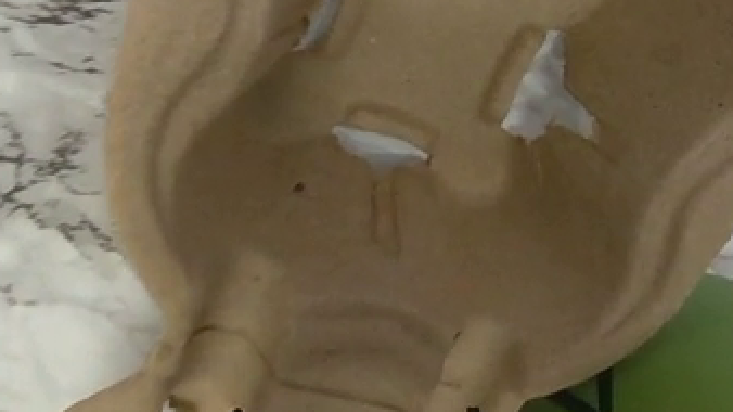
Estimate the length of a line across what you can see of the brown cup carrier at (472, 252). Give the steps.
Real size ≈ 10.0 cm
Opposite edges: (109, 165), (680, 303)
Size in pixels = √((680 - 109)² + (303 - 165)²) = 587 px
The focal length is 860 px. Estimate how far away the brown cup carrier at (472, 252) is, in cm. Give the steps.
Distance = focal length · real size / size in pixels = 860 · 10.0 / 587 = 14.7 cm
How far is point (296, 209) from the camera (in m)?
0.157
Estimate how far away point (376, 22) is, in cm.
15.9
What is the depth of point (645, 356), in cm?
16.6
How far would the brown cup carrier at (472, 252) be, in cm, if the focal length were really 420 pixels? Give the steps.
Distance = focal length · real size / size in pixels = 420 · 10.0 / 587 = 7.2 cm
